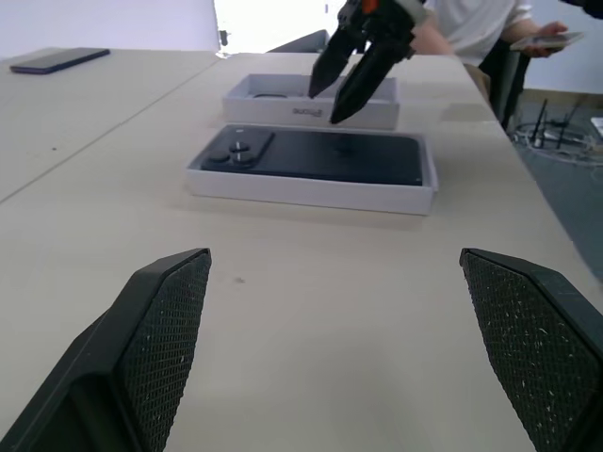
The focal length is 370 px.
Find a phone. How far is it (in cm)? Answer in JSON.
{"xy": [57, 61], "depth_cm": 57.9}
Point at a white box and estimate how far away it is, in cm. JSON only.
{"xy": [298, 110], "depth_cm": 36.0}
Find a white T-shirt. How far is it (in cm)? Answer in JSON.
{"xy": [472, 24], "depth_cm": 100.4}
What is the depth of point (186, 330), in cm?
8.3
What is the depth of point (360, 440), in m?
0.124
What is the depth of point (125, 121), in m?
0.391
